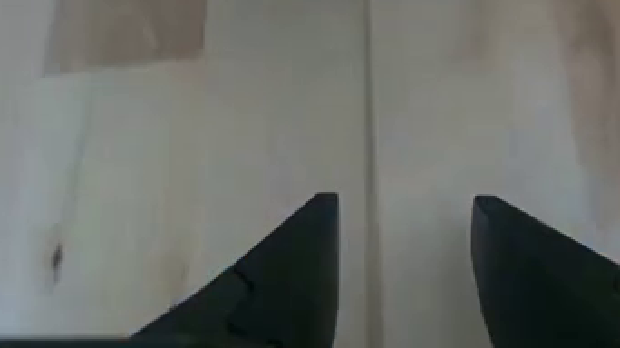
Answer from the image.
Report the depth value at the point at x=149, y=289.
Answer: 5.5 inches
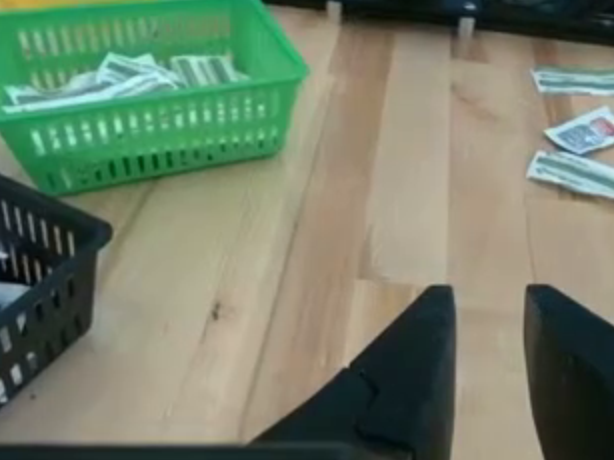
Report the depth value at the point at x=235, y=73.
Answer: 16.9 inches
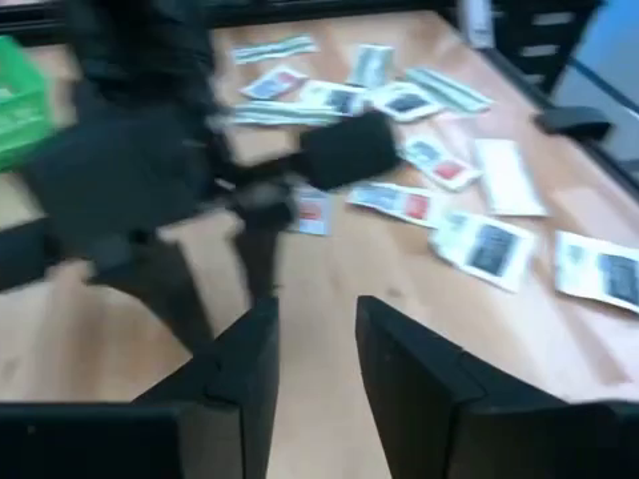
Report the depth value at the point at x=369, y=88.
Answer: 16.4 inches
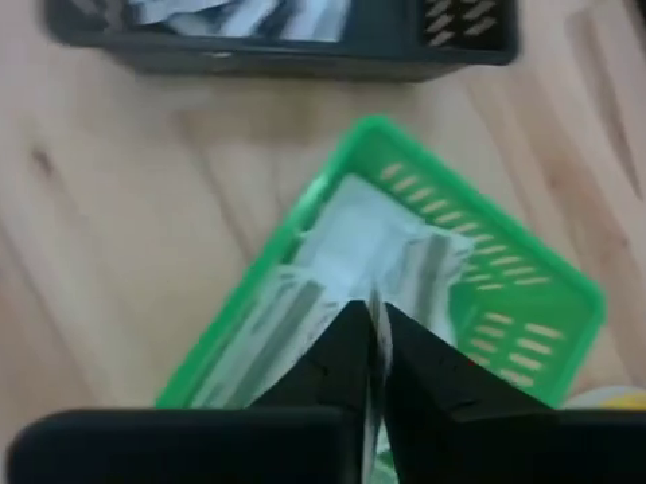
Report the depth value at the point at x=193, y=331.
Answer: 7.2 inches
